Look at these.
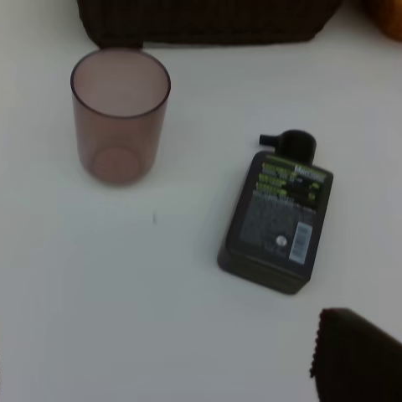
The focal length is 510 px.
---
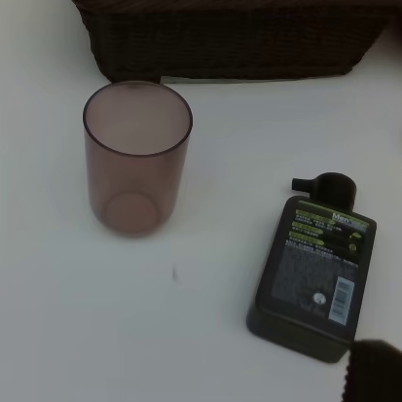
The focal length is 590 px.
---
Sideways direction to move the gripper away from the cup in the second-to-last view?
Right.
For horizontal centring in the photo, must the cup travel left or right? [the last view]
Right.
